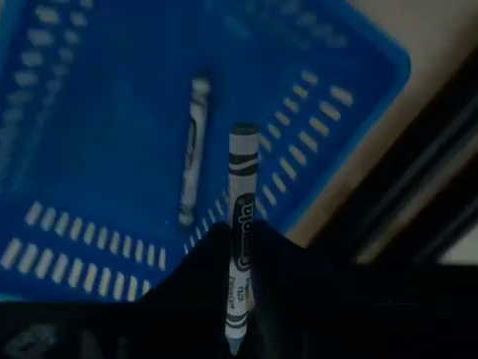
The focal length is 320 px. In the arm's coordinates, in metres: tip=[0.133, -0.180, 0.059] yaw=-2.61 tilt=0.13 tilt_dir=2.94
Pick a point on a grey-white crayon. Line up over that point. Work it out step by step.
Grey-white crayon: at (241, 199)
Spot straight below the gripper: (222, 164)
Gap right in the image ~ -0.003 m
Gap up in the image ~ 0.015 m (measured in the arm's xy plane; from this camera angle, the point appears below the landing spot)
Image right, in the arm's axes = (cos(yaw), sin(yaw)) = (cos(-2.61), sin(-2.61)) = (-0.862, -0.507)
Image up, in the arm's axes = (-sin(yaw), cos(yaw)) = (0.507, -0.862)
Move = gap right * image right + gap up * image up = -0.003 * (-0.862, -0.507) + 0.015 * (0.507, -0.862) = (0.010, -0.011) m
New position = tip + move = (0.133, -0.180) + (0.010, -0.011) = (0.143, -0.191) m
Length of the move = sqrt(0.010**2 + (-0.011)**2) = 0.015 m
Lined up before moving (within 0.02 m)? 0.015 < 0.02, so yes
